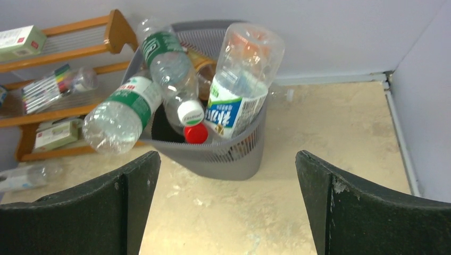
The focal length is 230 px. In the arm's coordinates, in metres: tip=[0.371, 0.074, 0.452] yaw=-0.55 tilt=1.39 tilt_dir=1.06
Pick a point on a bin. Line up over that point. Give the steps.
Bin: pixel (227, 160)
Where the gripper would land: (263, 225)
Offset right in the picture ≈ -0.044 m
Offset up in the picture ≈ 0.085 m
Picture right, in the arm's axes = (cos(yaw), sin(yaw)) = (cos(-0.55), sin(-0.55)) = (0.853, -0.523)
Picture up, in the arm's axes = (-sin(yaw), cos(yaw)) = (0.523, 0.853)
Move = offset right × picture right + offset up × picture up = -0.044 × (0.853, -0.523) + 0.085 × (0.523, 0.853) = (0.007, 0.096) m
New position = tip + move = (0.371, 0.074) + (0.007, 0.096) = (0.378, 0.170) m
Distance to move = √(0.007² + 0.096²) = 0.096 m
Lined up to begin with (within 0.02 m)? 0.096 ≥ 0.02, so no
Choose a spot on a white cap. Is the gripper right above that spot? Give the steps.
White cap: pixel (190, 111)
Where the gripper would land: (263, 225)
Offset right in the picture ≈ -0.065 m
Offset up in the picture ≈ 0.101 m
Picture right, in the arm's axes = (cos(yaw), sin(yaw)) = (cos(-0.55), sin(-0.55)) = (0.853, -0.523)
Picture up, in the arm's axes = (-sin(yaw), cos(yaw)) = (0.523, 0.853)
Move = offset right × picture right + offset up × picture up = -0.065 × (0.853, -0.523) + 0.101 × (0.523, 0.853) = (-0.003, 0.120) m
New position = tip + move = (0.371, 0.074) + (-0.003, 0.120) = (0.368, 0.194) m
Distance to move = √((-0.003)² + 0.120²) = 0.120 m
Lined up (within 0.02 m)? 0.120 ≥ 0.02, so no
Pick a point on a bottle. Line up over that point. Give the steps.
Bottle: pixel (115, 123)
Where the gripper would land: (263, 225)
Offset right in the picture ≈ -0.152 m
Offset up in the picture ≈ 0.081 m
Picture right, in the arm's axes = (cos(yaw), sin(yaw)) = (cos(-0.55), sin(-0.55)) = (0.853, -0.523)
Picture up, in the arm's axes = (-sin(yaw), cos(yaw)) = (0.523, 0.853)
Move = offset right × picture right + offset up × picture up = -0.152 × (0.853, -0.523) + 0.081 × (0.523, 0.853) = (-0.087, 0.149) m
New position = tip + move = (0.371, 0.074) + (-0.087, 0.149) = (0.284, 0.223) m
Distance to move = √((-0.087)² + 0.149²) = 0.173 m
Lined up to begin with (within 0.02 m)? 0.173 ≥ 0.02, so no
